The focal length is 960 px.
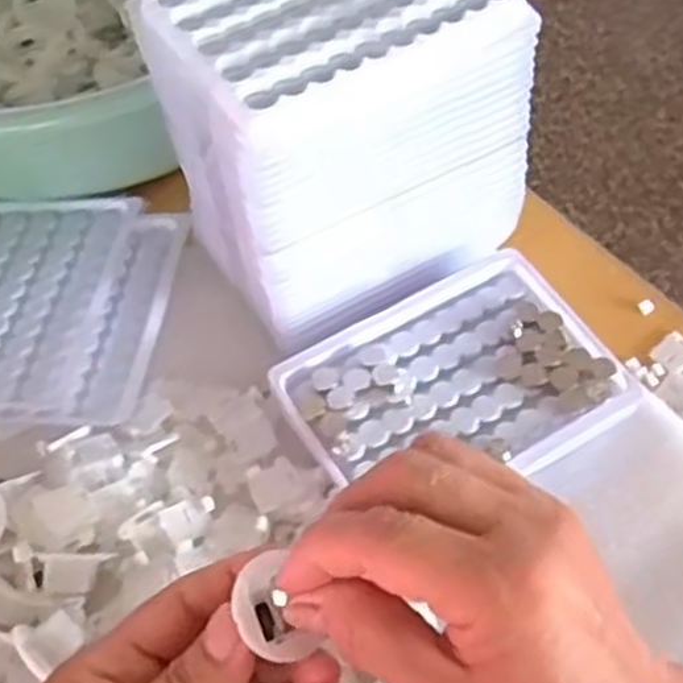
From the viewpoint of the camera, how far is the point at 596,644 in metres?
0.25

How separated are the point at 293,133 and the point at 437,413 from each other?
127 millimetres

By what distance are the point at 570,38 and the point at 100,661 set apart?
4.966 ft

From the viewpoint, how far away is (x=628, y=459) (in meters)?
0.39

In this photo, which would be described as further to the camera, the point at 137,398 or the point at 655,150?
the point at 655,150

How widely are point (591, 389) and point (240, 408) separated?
0.492 ft

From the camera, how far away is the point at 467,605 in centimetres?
24.4

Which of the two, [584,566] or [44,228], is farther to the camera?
[44,228]

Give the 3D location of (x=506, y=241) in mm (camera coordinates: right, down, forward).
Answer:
(79, -47, 454)

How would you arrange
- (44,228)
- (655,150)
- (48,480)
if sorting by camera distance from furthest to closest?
(655,150)
(44,228)
(48,480)

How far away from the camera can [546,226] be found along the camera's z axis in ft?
1.55

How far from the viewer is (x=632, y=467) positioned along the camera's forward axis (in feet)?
1.26

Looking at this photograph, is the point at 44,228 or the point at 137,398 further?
the point at 44,228

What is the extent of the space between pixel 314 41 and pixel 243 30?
27 millimetres

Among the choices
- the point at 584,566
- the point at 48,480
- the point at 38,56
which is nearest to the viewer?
the point at 584,566

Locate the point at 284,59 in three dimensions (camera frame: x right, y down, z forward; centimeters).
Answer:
(-1.9, -9.9, 35.0)

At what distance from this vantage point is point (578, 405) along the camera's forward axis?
0.39m

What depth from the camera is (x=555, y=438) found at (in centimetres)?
38.8

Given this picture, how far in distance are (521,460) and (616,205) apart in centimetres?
113.4

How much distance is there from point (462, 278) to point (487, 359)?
1.92 inches

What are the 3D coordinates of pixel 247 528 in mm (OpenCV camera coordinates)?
(-36, 74, 385)

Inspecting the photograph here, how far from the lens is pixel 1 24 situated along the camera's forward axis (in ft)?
1.85

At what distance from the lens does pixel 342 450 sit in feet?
1.27
